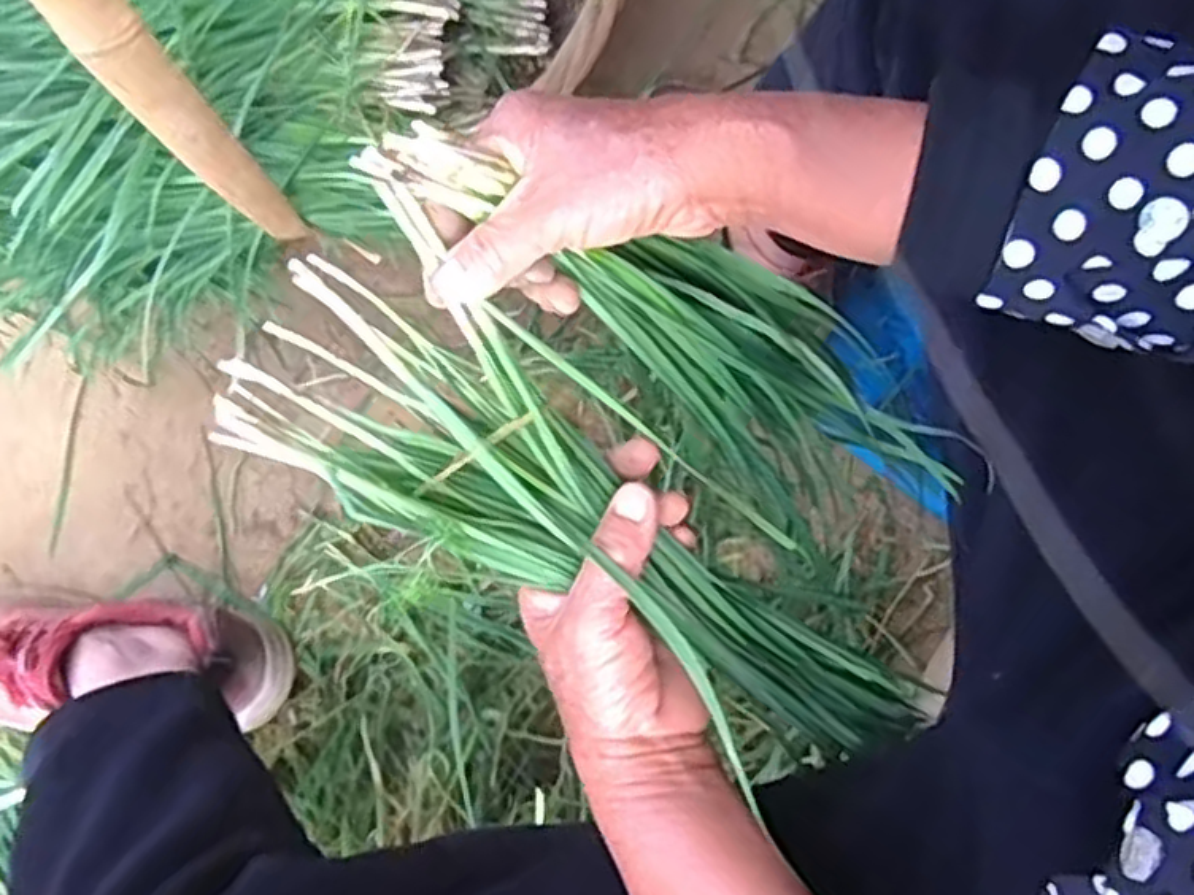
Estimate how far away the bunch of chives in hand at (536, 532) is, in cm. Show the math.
Edge pixels: (266, 324), (870, 739)
Actual span ≈ 30.9 cm
Apparent span = √((870 - 266)² + (739 - 324)²) = 733 px
Focal length ≈ 950 px
Distance = focal length · actual span / apparent span = 950 · 30.9 / 733 = 40.0 cm
